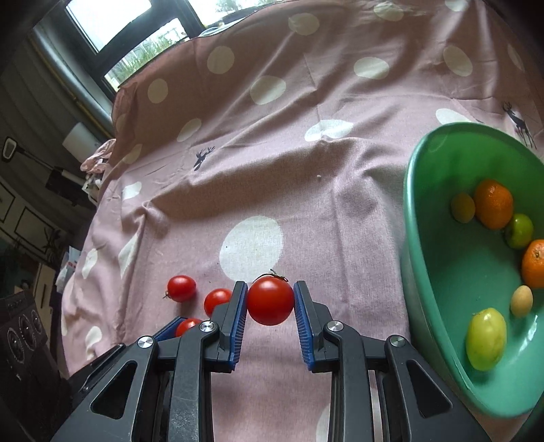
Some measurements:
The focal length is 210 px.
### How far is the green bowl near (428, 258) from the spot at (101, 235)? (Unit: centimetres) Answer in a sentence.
A string stretched from the green bowl near (428, 258) to the spot at (101, 235) would measure 51.4 cm.

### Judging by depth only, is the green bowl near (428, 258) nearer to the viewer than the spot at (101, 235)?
Yes.

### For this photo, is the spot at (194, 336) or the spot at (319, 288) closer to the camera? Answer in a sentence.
Between the spot at (194, 336) and the spot at (319, 288), the one more in the foreground is the spot at (194, 336).

